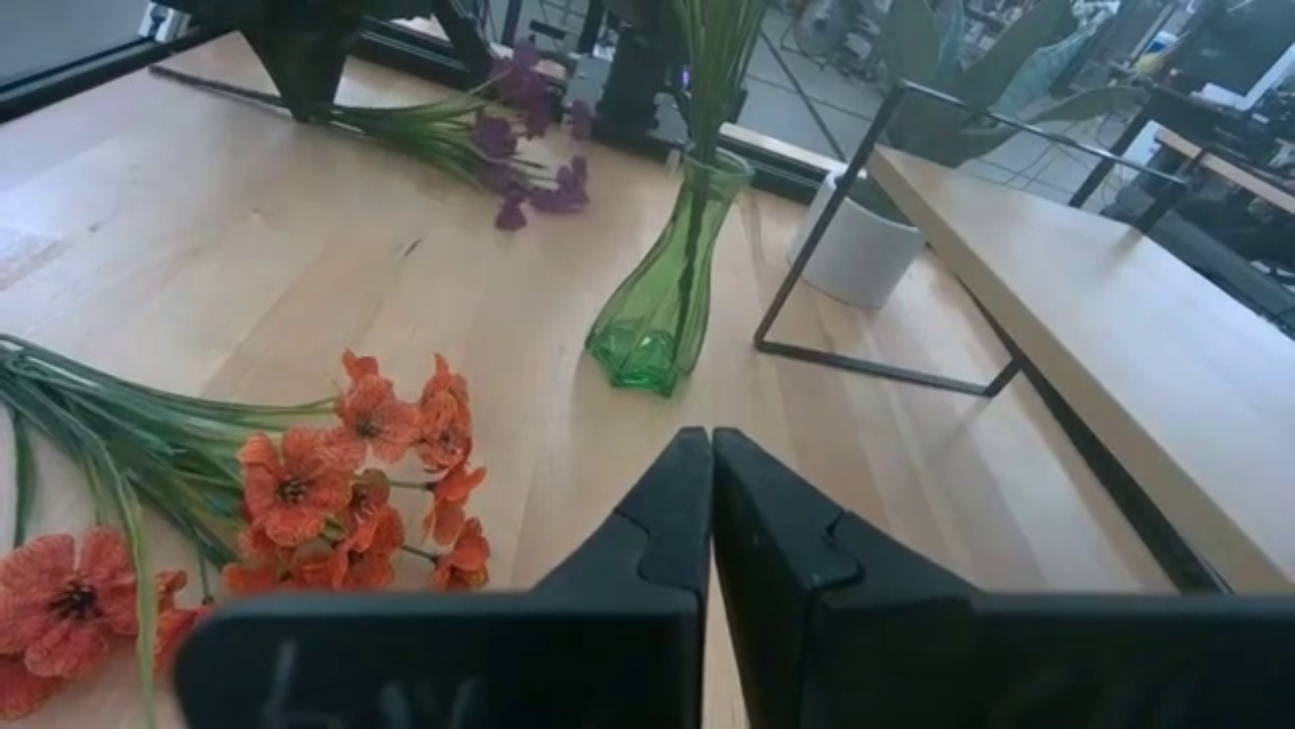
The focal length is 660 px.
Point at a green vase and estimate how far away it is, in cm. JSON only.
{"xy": [644, 337], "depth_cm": 35.9}
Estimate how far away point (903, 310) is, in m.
0.56
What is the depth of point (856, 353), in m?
0.48
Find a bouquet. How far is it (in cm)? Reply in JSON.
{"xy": [268, 484], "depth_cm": 19.7}
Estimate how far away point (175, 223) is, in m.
0.35
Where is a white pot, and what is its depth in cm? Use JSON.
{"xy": [871, 246], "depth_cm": 50.3}
